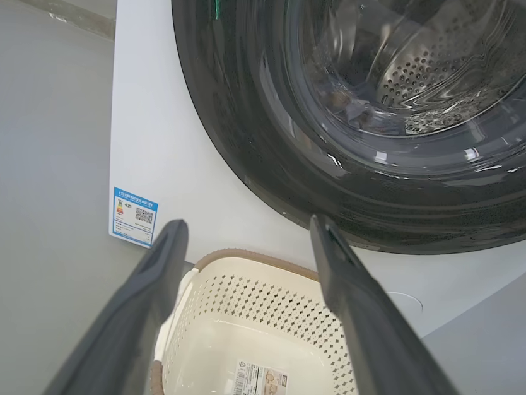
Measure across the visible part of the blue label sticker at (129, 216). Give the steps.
Physical span ≈ 6.6 cm
Edges: (113, 214), (155, 221)
Span in pixels = √((155 - 113)² + (221 - 214)²) = 43 px
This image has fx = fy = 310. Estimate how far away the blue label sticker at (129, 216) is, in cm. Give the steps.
Distance from the camera = focal length × physical span / span in pixels = 310 × 6.6 / 43 = 47.6 cm
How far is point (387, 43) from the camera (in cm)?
29.4
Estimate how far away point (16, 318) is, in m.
0.389
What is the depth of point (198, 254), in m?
0.483
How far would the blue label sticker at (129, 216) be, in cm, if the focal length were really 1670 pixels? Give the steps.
Distance from the camera = focal length × physical span / span in pixels = 1670 × 6.6 / 43 = 256.3 cm
